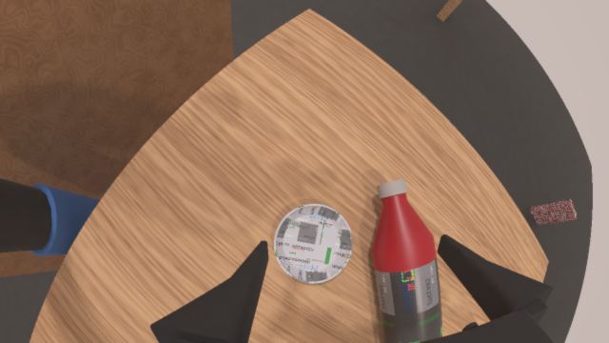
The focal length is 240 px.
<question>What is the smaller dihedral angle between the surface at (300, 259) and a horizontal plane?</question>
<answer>Approx. 0°</answer>
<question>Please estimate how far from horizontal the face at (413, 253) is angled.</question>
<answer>Approx. 18°</answer>
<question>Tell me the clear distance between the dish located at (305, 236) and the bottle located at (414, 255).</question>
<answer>Approx. 1.9 cm</answer>
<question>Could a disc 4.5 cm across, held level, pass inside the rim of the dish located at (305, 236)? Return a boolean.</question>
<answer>True</answer>
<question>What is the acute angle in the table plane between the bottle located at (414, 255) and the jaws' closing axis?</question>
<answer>Approx. 79°</answer>
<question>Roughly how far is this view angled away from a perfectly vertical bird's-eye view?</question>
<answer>Approx. 17°</answer>
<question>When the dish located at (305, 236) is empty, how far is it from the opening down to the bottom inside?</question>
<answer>Approx. 1.1 cm</answer>
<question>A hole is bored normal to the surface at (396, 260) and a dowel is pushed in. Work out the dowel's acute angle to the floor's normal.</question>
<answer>Approx. 47°</answer>
